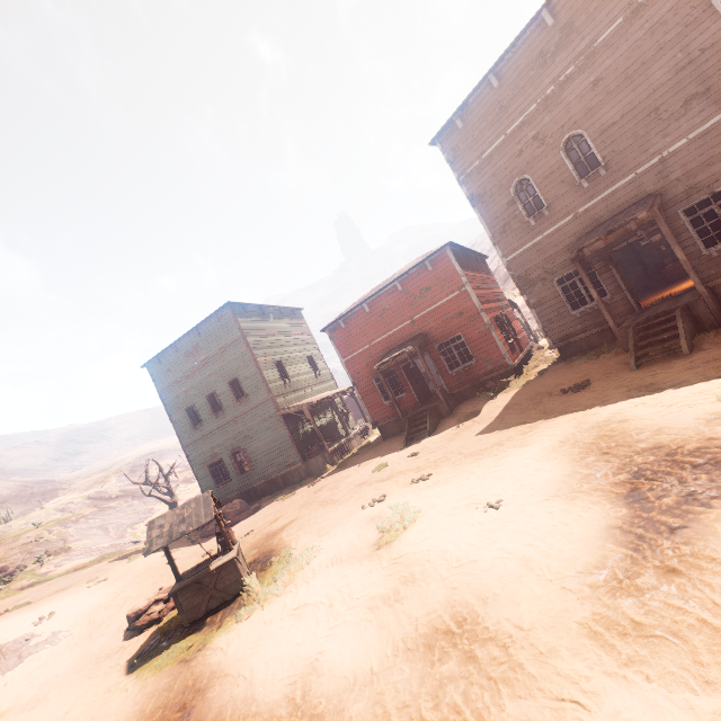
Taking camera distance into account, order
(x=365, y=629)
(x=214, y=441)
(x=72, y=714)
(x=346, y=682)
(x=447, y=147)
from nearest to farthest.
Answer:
(x=346, y=682)
(x=365, y=629)
(x=72, y=714)
(x=447, y=147)
(x=214, y=441)

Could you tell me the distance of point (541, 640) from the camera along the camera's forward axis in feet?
10.6

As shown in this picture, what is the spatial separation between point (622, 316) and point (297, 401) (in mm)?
16908

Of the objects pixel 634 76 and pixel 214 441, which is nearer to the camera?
pixel 634 76

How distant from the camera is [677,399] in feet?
21.9

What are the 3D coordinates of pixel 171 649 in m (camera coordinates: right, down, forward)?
(-3.60, 5.51, 6.87)

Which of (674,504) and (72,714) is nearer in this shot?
(674,504)

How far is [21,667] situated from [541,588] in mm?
14842

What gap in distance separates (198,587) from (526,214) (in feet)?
51.8

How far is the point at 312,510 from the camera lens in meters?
12.2

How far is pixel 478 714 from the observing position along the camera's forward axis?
116 inches

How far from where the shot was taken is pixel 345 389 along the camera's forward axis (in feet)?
77.5

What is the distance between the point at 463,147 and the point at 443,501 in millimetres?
14135

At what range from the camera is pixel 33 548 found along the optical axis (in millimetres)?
29906

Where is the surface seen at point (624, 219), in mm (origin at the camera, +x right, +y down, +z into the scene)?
(7454, -3989, 10172)

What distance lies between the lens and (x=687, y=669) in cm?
248

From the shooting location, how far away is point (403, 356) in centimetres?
1611

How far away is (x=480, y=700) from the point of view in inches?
120

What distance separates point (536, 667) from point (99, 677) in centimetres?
917

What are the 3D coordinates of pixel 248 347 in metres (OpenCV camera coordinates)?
(-6.49, -0.75, 20.88)

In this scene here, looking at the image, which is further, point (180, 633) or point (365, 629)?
point (180, 633)

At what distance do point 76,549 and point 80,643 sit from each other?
2262 centimetres

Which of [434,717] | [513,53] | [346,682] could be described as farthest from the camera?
[513,53]
